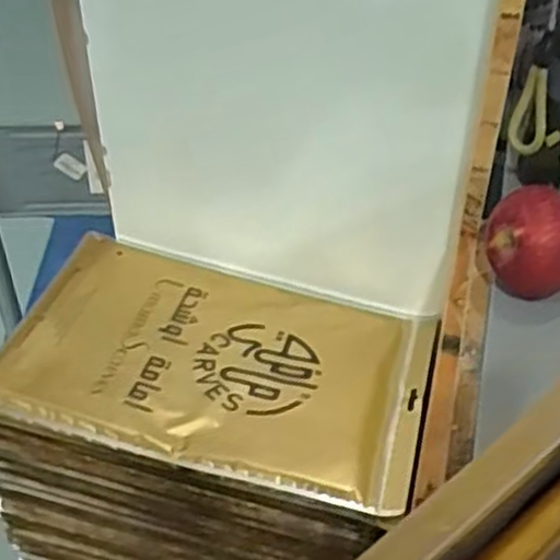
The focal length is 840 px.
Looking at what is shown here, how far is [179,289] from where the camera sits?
2.643ft

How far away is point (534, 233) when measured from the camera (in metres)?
0.590

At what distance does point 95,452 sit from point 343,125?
49.5 cm

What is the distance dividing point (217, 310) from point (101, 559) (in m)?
0.252

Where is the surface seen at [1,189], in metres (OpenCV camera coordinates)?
(-0.357, -0.115, 1.092)

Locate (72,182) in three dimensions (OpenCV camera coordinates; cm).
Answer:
(-26.1, -12.3, 107.1)

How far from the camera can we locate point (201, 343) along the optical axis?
0.757 metres

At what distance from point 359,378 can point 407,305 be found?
14.6 cm

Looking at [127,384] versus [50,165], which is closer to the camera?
[127,384]

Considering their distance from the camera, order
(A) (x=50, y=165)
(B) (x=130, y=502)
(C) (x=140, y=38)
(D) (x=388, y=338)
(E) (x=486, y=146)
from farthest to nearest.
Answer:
(A) (x=50, y=165)
(C) (x=140, y=38)
(D) (x=388, y=338)
(B) (x=130, y=502)
(E) (x=486, y=146)

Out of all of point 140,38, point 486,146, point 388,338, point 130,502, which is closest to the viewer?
point 486,146

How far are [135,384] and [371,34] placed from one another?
1.362 ft

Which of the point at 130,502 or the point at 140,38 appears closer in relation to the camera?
the point at 130,502

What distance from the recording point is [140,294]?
0.785 meters

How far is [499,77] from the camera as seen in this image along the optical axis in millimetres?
586

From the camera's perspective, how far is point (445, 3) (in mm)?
779

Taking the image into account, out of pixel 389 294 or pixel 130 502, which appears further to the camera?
pixel 389 294

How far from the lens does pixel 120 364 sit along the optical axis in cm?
72.1

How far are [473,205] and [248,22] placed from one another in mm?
321

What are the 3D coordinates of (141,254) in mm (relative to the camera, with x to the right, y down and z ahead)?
(-138, -25, 839)

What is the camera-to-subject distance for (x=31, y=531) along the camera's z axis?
30.20 inches

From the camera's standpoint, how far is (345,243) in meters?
0.810

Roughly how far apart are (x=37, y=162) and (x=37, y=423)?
1.574 feet
